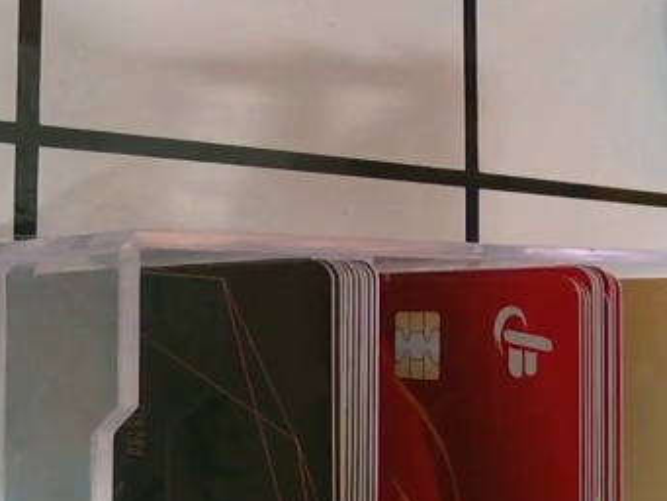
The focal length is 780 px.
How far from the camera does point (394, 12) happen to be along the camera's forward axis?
0.591 ft

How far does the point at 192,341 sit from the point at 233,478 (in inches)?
0.71

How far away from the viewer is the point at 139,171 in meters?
0.150

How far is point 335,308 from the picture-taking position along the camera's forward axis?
9.0 cm

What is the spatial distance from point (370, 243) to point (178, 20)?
2.36 inches

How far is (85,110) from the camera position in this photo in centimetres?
14.6

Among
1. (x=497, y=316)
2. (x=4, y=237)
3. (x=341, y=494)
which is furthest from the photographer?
(x=4, y=237)

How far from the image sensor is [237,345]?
9.5cm

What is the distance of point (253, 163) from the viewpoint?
0.529ft

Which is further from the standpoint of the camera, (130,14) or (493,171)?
(493,171)

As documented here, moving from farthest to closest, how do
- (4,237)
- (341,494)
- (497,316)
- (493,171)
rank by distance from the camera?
(493,171) → (4,237) → (497,316) → (341,494)

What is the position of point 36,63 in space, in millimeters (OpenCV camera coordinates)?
(-54, -34, 143)

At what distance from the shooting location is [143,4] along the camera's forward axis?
153 millimetres

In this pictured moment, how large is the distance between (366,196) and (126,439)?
3.46 inches

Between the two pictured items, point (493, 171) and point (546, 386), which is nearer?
point (546, 386)

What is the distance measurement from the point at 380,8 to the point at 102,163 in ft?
0.242

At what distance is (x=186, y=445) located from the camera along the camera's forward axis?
9.6 centimetres

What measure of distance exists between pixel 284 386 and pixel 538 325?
0.036 meters

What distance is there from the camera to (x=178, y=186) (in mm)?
153

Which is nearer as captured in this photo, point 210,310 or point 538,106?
point 210,310

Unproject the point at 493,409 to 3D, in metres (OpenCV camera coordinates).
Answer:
(0.022, 0.022, 0.104)

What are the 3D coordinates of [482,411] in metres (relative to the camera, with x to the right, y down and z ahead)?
(0.020, 0.022, 0.104)
